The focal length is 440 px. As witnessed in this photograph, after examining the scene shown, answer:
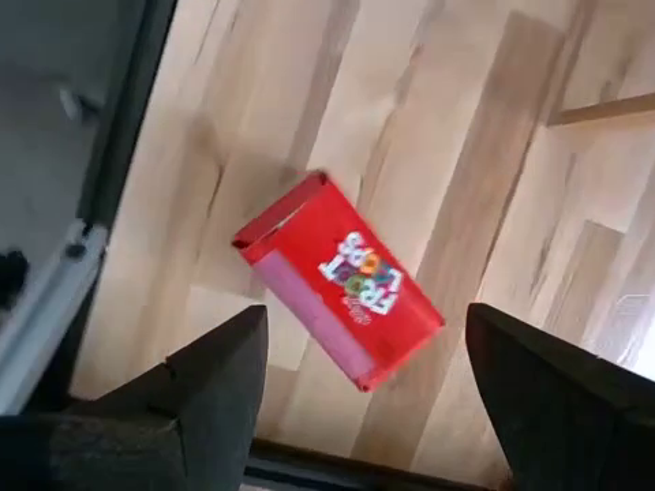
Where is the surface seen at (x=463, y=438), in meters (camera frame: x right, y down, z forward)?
(0.094, 0.133, 0.303)

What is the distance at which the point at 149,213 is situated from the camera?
0.254 meters

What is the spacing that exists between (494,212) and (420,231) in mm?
50

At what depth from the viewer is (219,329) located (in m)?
0.088

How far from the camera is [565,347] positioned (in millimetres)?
80

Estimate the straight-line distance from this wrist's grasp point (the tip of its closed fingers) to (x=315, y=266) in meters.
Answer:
0.040

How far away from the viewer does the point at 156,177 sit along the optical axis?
0.251 m

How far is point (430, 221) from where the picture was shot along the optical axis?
276mm

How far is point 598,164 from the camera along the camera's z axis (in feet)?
0.934

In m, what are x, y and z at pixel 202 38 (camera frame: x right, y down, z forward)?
(-0.069, -0.114, 0.243)

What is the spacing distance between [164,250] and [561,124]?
0.830ft

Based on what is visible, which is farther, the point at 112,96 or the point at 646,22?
the point at 646,22

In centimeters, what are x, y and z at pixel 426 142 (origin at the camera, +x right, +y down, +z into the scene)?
(6.0, -6.3, 26.8)

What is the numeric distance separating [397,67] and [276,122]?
3.09 inches

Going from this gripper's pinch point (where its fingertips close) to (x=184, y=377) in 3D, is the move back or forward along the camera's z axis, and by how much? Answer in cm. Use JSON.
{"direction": "back", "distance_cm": 4.2}

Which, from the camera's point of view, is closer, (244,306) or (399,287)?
(399,287)

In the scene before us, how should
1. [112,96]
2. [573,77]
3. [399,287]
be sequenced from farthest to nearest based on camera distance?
[573,77] > [112,96] > [399,287]

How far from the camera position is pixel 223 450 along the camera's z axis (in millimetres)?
74

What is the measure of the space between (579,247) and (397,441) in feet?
0.584

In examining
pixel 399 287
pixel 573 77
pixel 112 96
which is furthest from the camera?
pixel 573 77

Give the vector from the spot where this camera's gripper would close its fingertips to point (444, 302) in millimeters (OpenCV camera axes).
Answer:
(64, 18, 177)

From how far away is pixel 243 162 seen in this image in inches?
10.09

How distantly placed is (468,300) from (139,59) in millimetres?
243

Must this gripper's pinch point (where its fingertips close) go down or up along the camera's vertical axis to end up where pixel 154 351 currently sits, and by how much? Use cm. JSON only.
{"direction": "down", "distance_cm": 4.5}

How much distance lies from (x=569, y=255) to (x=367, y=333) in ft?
0.674

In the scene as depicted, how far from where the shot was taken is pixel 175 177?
253mm
